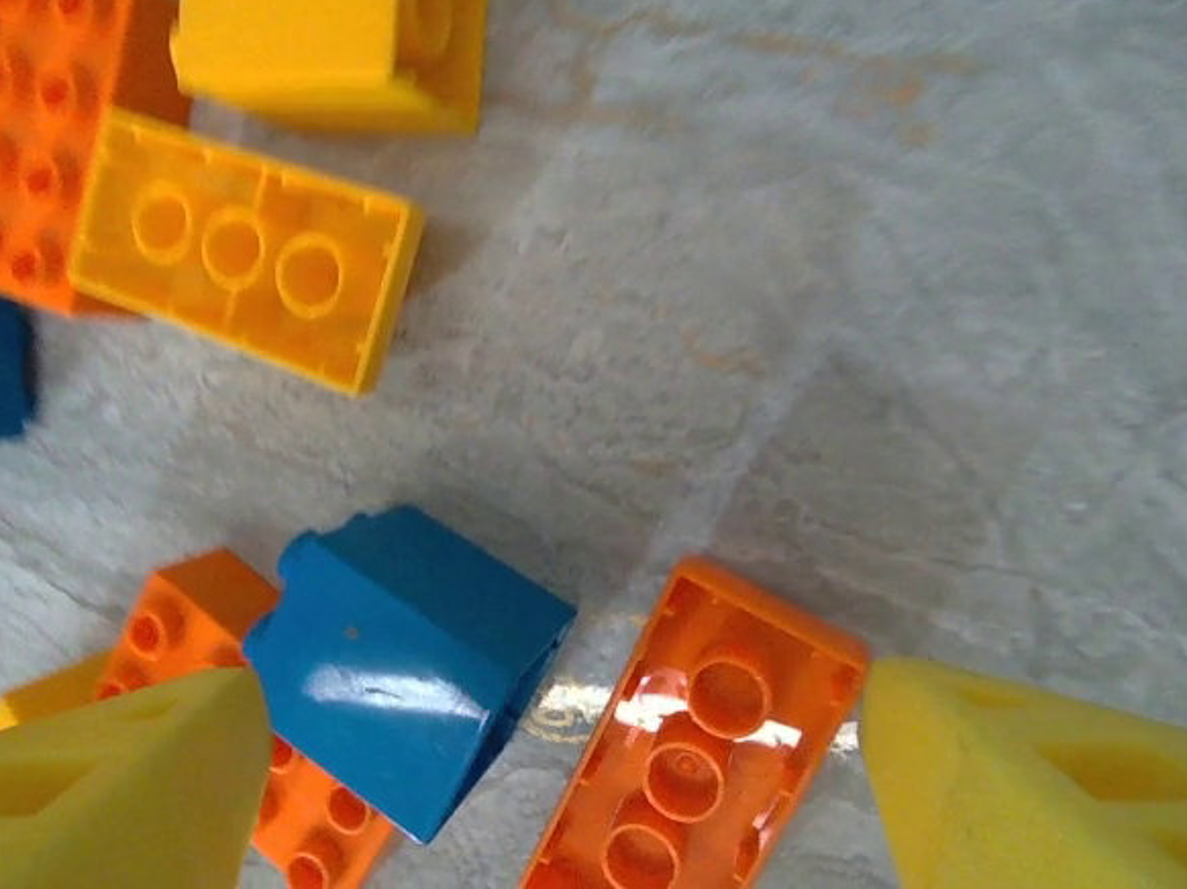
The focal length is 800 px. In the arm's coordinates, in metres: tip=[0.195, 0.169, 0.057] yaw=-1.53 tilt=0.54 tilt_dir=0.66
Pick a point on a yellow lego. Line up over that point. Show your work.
Yellow lego: at (323, 17)
Where the gripper would land: (637, 617)
Offset right in the picture ≈ -0.038 m
Offset up in the picture ≈ 0.092 m
Picture right, in the arm's axes = (cos(yaw), sin(yaw)) = (cos(-1.53), sin(-1.53)) = (0.041, -0.999)
Picture up, in the arm's axes = (-sin(yaw), cos(yaw)) = (0.999, 0.041)
Move = offset right × picture right + offset up × picture up = -0.038 × (0.041, -0.999) + 0.092 × (0.999, 0.041) = (0.090, 0.042) m
Target = tip + move = (0.195, 0.169) + (0.090, 0.042) = (0.285, 0.211) m
Length of the move = √(0.090² + 0.042²) = 0.099 m
Lined up before moving (within 0.02 m)? 0.099 ≥ 0.02, so no
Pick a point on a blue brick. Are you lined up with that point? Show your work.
Blue brick: at (400, 655)
Where the gripper would land: (637, 617)
Offset right in the picture ≈ -0.030 m
Offset up in the picture ≈ -0.002 m
Picture right, in the arm's axes = (cos(yaw), sin(yaw)) = (cos(-1.53), sin(-1.53)) = (0.041, -0.999)
Picture up, in the arm's axes = (-sin(yaw), cos(yaw)) = (0.999, 0.041)
Move = offset right × picture right + offset up × picture up = -0.030 × (0.041, -0.999) + (-0.002) × (0.999, 0.041) = (-0.003, 0.030) m
Target = tip + move = (0.195, 0.169) + (-0.003, 0.030) = (0.192, 0.199) m
Length of the move = √((-0.003)² + 0.030²) = 0.030 m
Lined up (within 0.02 m)? 0.030 ≥ 0.02, so no
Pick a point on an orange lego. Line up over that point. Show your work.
Orange lego: at (737, 694)
Where the gripper would land: (637, 617)
Offset right in the picture ≈ 0.016 m
Offset up in the picture ≈ -0.012 m
Picture right, in the arm's axes = (cos(yaw), sin(yaw)) = (cos(-1.53), sin(-1.53)) = (0.041, -0.999)
Picture up, in the arm's axes = (-sin(yaw), cos(yaw)) = (0.999, 0.041)
Move = offset right × picture right + offset up × picture up = 0.016 × (0.041, -0.999) + (-0.012) × (0.999, 0.041) = (-0.011, -0.016) m
Target = tip + move = (0.195, 0.169) + (-0.011, -0.016) = (0.184, 0.153) m
Length of the move = √((-0.011)² + (-0.016)²) = 0.019 m
Lined up before moving (within 0.02 m)? 0.019 < 0.02, so yes
